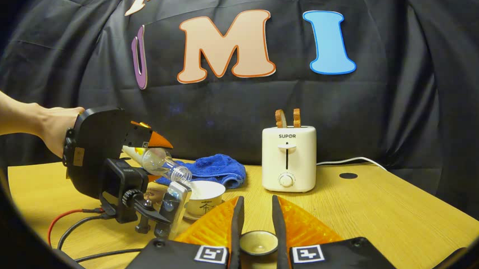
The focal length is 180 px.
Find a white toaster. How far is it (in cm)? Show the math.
Position in the image: (288, 142)
Opposite edges: (262, 158), (316, 158)
Size in pixels = 316 − 262 = 54 px
Real size ≈ 12.4 cm
Depth = focal length × real size / size in pixels = 180 × 12.4 / 54 = 41.3 cm
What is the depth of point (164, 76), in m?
0.667
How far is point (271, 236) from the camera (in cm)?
9.3
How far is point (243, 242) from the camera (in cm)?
8.7
